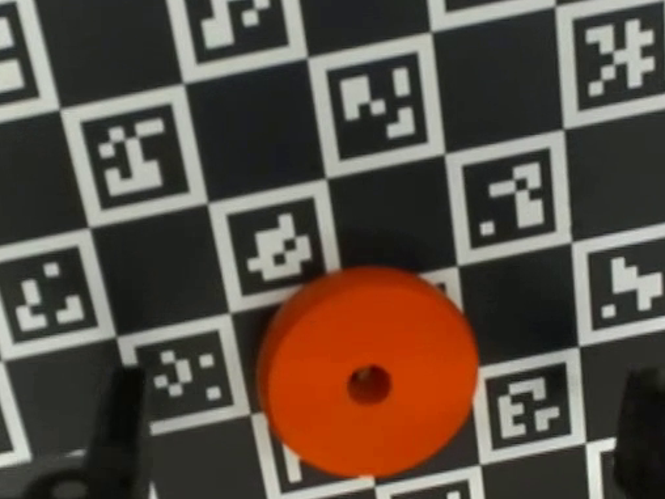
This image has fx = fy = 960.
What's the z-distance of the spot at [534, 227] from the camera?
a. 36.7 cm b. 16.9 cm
b.
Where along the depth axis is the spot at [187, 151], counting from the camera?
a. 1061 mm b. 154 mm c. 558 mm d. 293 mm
b.
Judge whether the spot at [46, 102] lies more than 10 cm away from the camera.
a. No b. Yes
b.
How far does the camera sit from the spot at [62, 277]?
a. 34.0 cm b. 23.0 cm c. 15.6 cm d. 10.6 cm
c.
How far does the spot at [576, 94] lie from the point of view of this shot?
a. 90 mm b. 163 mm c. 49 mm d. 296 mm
b.
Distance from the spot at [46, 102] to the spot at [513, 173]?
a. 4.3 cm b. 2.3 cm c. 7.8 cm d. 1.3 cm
c.
